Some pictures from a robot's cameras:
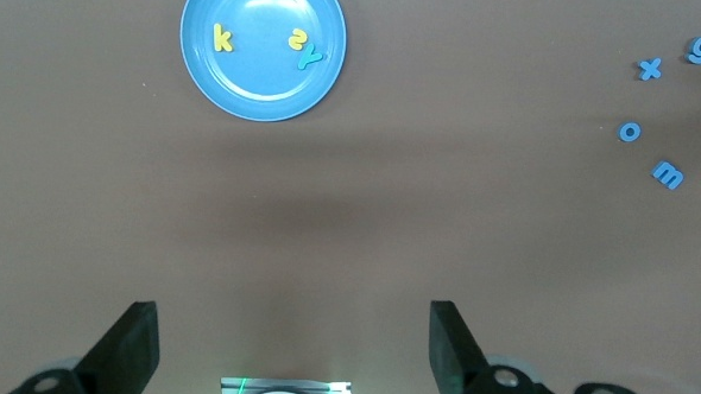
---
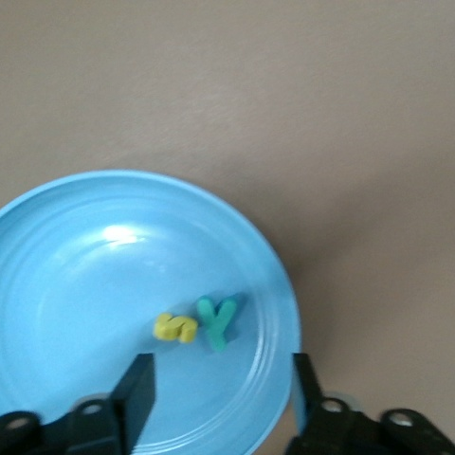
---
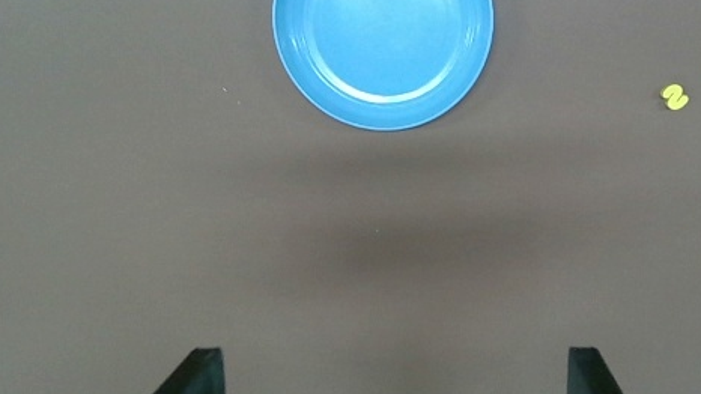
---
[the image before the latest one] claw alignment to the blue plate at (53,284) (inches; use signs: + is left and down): (4, -1)
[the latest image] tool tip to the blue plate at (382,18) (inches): 16
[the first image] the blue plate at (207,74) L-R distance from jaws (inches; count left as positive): 5
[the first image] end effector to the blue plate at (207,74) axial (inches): 16
